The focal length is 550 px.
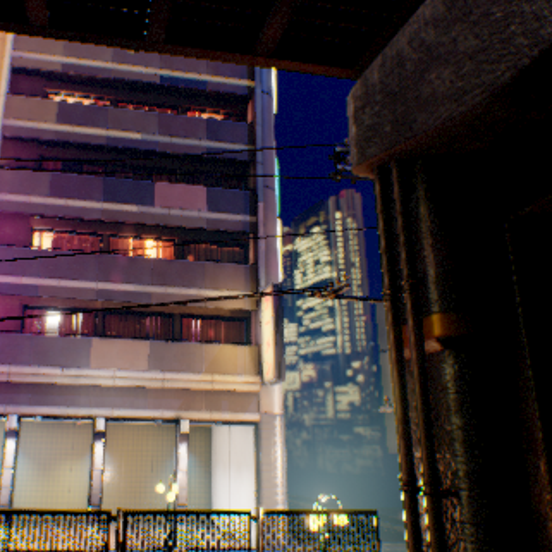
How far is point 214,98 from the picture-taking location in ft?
80.4

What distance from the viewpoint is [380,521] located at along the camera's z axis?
92.8 ft

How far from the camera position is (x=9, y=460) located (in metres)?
16.8

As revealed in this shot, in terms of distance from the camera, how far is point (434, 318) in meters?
8.13

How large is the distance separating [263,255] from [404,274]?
43.6 feet

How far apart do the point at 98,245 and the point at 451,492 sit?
16996 mm

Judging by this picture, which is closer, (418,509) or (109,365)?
(418,509)

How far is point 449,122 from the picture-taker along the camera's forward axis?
725 centimetres

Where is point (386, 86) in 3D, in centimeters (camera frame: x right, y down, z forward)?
(161, -288, 875)

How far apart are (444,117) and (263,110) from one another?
17526 mm

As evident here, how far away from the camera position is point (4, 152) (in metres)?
20.7

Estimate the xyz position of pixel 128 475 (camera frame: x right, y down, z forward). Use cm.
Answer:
(-687, 922, 2465)

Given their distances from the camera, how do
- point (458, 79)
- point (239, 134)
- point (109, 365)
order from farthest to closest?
point (239, 134)
point (109, 365)
point (458, 79)

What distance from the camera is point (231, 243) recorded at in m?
22.9

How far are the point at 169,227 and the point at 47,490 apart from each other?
42.8 ft

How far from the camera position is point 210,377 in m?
19.6

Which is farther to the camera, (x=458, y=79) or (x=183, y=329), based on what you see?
(x=183, y=329)

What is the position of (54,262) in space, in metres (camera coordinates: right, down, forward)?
(-8.02, -0.50, 18.85)

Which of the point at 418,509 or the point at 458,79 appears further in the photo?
the point at 418,509

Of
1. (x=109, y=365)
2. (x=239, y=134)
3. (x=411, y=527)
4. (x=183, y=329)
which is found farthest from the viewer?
(x=239, y=134)

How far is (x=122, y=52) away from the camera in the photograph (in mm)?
22269

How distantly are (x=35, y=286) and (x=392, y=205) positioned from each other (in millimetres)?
13816

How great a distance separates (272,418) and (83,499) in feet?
34.3
